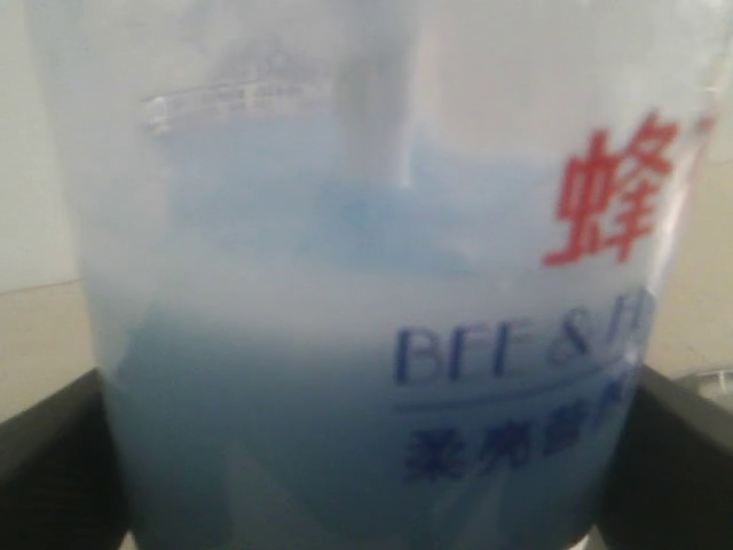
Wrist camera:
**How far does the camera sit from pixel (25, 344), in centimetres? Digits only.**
25.1

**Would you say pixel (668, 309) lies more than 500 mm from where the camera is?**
No.

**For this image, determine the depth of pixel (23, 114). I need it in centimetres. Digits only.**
26.3

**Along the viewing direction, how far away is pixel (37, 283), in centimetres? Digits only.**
30.0

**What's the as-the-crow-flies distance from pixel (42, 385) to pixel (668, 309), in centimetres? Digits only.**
32.0

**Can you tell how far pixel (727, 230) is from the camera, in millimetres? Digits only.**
444

